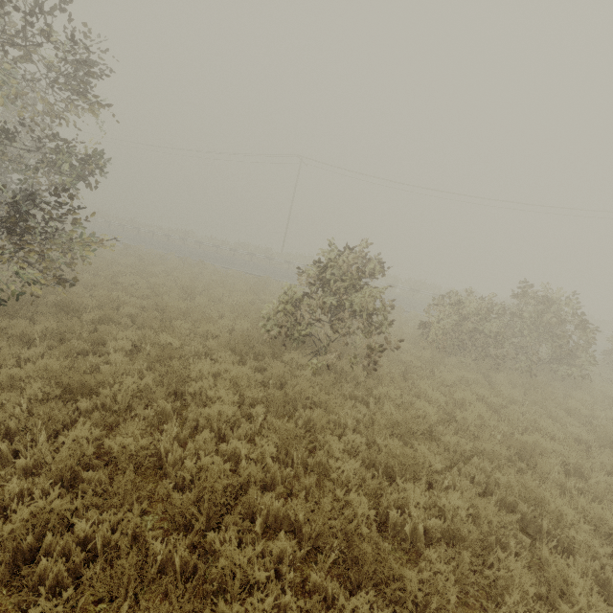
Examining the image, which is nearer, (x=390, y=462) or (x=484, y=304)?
(x=390, y=462)

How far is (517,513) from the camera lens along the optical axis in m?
4.51

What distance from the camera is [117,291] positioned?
37.6ft

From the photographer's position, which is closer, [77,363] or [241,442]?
[241,442]

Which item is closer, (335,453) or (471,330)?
(335,453)

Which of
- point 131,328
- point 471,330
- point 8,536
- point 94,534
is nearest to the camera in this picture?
point 8,536

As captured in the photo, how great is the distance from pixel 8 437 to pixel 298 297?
6.69m

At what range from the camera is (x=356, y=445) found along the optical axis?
5484 mm

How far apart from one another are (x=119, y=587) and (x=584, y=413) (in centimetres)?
1111

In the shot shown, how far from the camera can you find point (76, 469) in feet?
12.9

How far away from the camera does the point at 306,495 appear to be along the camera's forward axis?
4496 millimetres

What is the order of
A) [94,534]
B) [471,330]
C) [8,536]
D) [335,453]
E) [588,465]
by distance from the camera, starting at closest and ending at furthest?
1. [8,536]
2. [94,534]
3. [335,453]
4. [588,465]
5. [471,330]

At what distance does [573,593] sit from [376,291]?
21.0 feet

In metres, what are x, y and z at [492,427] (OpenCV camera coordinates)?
(4.34, 2.83, 7.15)

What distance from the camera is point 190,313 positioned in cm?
1110

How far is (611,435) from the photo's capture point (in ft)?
25.2

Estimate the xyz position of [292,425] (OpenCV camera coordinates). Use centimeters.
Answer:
(-23, 195, 501)

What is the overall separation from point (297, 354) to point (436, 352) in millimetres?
6084

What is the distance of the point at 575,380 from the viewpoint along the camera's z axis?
1099cm

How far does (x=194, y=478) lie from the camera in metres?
4.09

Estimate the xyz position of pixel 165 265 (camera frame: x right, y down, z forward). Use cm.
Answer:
(-886, -255, 1922)

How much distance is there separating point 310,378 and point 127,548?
5.50 metres

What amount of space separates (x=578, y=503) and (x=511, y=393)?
4.99 m
